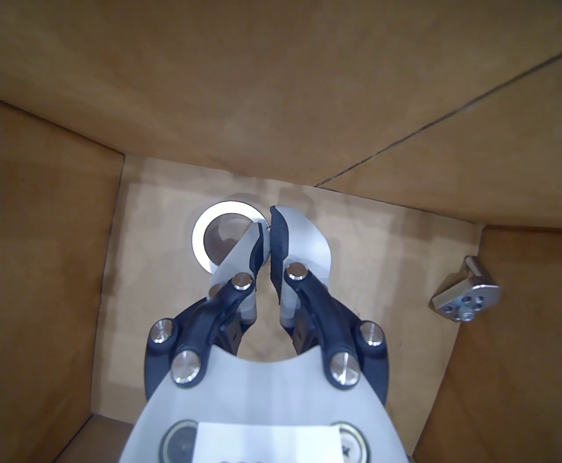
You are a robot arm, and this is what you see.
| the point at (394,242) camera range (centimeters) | 15.7 |
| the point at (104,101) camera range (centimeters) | 6.5 |
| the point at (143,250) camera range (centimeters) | 15.2 |
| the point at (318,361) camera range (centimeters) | 6.2 |
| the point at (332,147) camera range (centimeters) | 7.2 |
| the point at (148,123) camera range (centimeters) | 7.9 |
